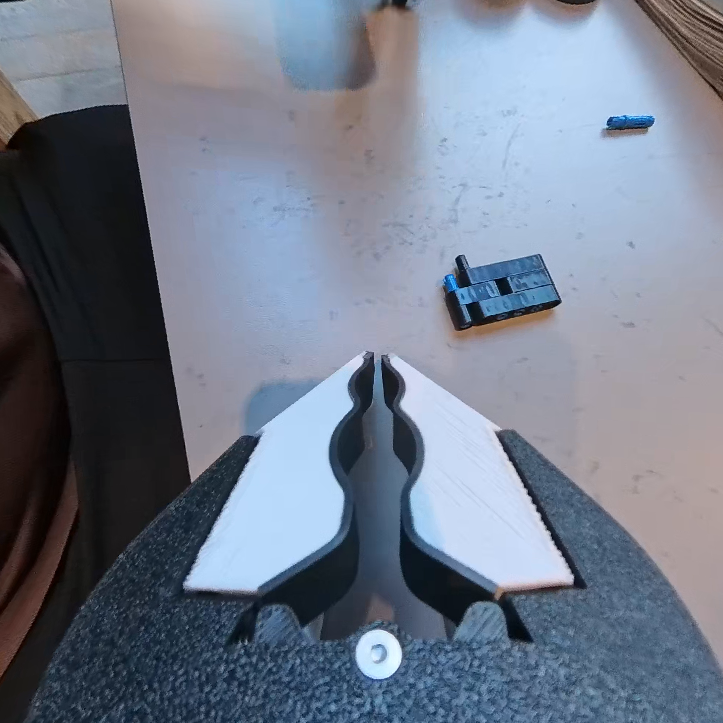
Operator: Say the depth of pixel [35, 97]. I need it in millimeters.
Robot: 1151
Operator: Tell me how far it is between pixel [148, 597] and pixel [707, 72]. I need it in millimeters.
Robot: 342
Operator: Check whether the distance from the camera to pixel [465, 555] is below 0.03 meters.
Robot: no
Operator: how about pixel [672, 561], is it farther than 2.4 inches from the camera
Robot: yes
